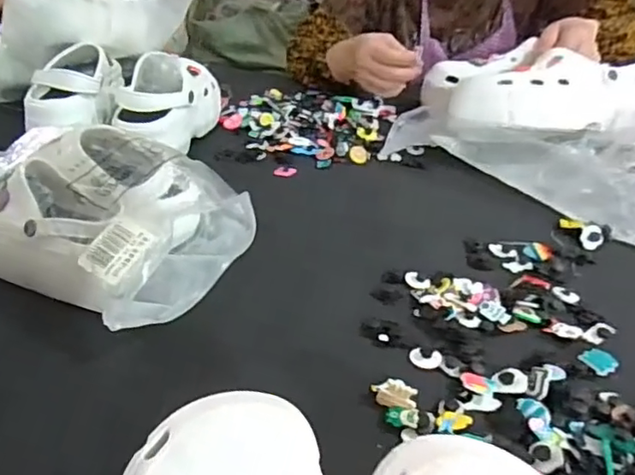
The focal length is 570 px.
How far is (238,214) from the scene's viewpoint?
2.113 feet

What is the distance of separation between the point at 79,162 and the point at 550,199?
55.1 cm

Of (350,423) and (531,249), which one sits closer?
(350,423)

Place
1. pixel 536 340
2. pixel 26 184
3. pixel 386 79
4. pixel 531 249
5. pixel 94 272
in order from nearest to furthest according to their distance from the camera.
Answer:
pixel 94 272 → pixel 26 184 → pixel 536 340 → pixel 531 249 → pixel 386 79

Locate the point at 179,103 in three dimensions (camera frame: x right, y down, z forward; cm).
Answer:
(-18.3, -17.5, 74.1)

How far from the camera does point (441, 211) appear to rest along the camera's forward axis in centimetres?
72.8

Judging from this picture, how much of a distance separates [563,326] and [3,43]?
0.769 m

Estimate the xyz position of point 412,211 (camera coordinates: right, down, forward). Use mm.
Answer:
(104, -29, 729)

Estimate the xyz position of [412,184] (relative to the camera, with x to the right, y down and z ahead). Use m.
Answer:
(0.109, -0.064, 0.778)

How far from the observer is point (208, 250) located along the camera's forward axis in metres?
0.603

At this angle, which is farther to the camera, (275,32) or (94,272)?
(275,32)

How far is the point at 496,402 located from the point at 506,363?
5.3 centimetres

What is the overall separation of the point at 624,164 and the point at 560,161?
0.071m

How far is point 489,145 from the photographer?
80.1 cm

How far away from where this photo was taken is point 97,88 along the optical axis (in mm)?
721

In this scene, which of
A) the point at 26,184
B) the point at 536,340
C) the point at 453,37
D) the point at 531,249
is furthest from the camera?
the point at 453,37

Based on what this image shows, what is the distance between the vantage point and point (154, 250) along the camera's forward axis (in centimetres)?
47.3

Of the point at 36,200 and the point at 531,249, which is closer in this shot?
the point at 36,200

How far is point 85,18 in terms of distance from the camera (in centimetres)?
75.7

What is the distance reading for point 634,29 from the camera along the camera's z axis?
105.0cm

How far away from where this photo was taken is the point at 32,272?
1.584ft

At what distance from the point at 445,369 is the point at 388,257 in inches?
7.21

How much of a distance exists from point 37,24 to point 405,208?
0.525 metres
